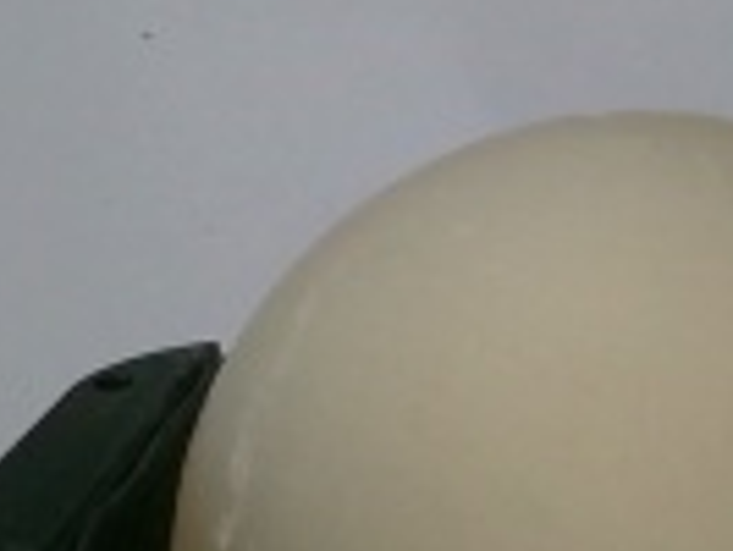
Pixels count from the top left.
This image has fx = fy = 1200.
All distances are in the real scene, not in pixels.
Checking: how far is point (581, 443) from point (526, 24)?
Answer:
Approximately 7.1 inches.
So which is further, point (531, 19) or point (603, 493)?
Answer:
Point (531, 19), by depth.
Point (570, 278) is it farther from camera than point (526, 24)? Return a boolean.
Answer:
false
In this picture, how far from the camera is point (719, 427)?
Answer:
2.6 inches or so.
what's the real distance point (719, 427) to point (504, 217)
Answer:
Estimated: 0.8 inches.
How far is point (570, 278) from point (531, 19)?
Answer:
About 6.8 inches apart.
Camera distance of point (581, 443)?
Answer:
2.7 inches, roughly.
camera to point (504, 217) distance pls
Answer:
Maybe 3.1 inches.
